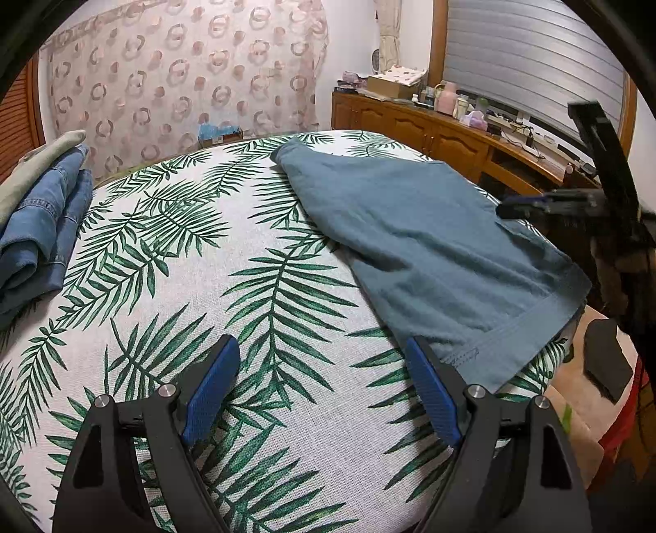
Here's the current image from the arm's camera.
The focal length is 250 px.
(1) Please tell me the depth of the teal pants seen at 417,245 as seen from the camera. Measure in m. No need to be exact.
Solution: 0.17m.
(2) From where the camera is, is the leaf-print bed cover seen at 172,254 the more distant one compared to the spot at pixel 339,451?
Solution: Yes.
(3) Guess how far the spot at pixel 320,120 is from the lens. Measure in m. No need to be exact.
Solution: 1.90m.
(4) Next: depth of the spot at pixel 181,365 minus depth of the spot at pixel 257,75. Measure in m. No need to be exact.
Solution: -1.31m.
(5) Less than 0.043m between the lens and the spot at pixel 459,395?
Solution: No.
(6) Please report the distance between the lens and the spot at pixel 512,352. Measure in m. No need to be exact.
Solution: 0.11m.
